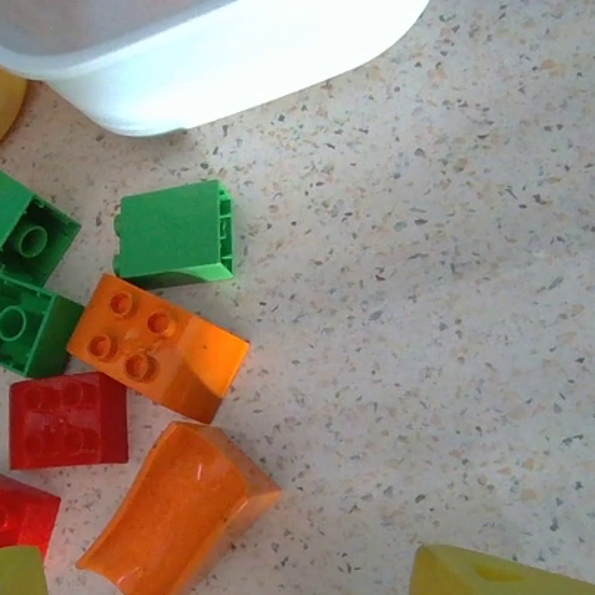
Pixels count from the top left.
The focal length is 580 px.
If this photo were printed and then turned round through a half circle, which side would the orange curved brick seen at 148,343 be on, right or left? right
Pushing the orange curved brick seen at 148,343 rightward: does that bring it nearer the image centre? yes
If you pan a magnifier downward starting at the photo's top edge, which of the green brick seen at 174,232 or the orange curved brick seen at 148,343 does it pass over first? the green brick
